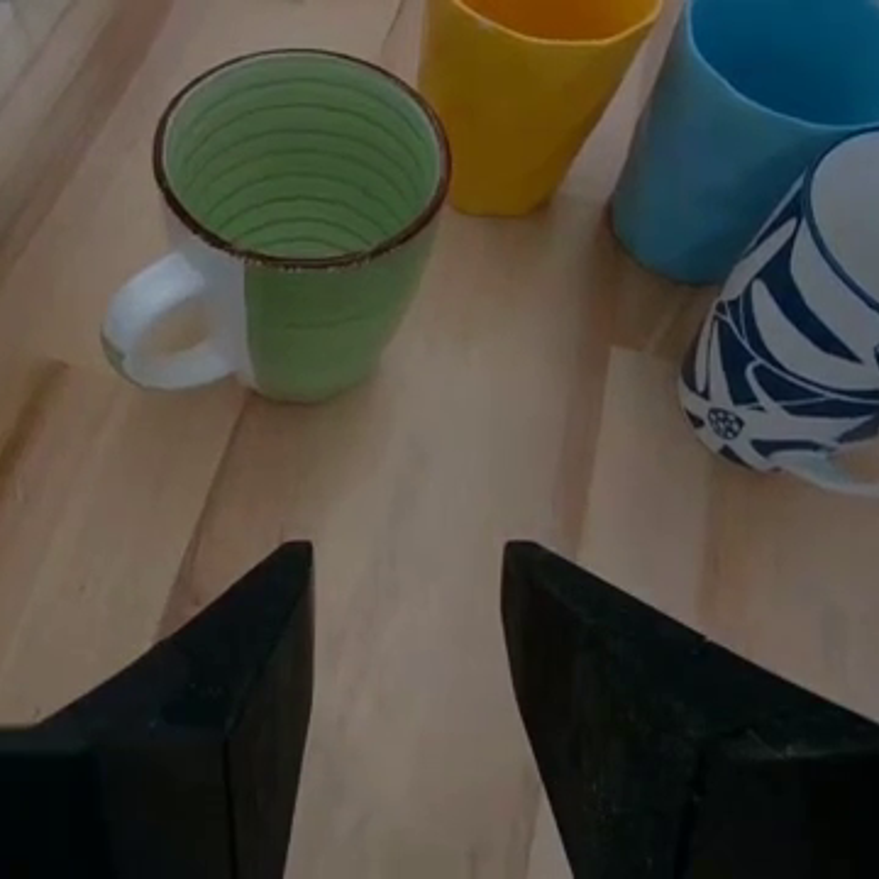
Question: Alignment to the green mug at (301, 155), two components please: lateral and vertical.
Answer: Left: 0.026 m; up: 0.057 m.

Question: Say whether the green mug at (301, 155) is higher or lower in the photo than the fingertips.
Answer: Higher.

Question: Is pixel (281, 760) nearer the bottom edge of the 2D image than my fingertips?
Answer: Yes.

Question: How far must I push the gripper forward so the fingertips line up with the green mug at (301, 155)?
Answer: Around 0.189 m.

